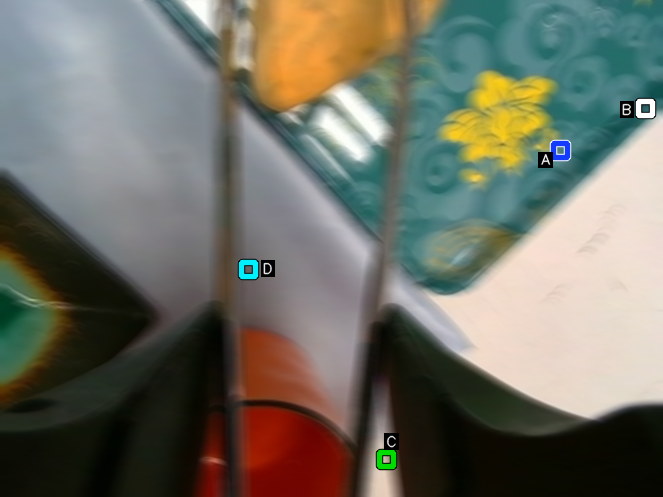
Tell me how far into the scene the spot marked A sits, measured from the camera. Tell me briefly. Approximately 0.271 m.
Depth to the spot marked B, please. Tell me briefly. Around 0.268 m.
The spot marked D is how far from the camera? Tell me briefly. I'd estimate 0.251 m.
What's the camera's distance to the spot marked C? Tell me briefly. It's 0.294 m away.
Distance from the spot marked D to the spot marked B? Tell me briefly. Estimated: 0.222 m.
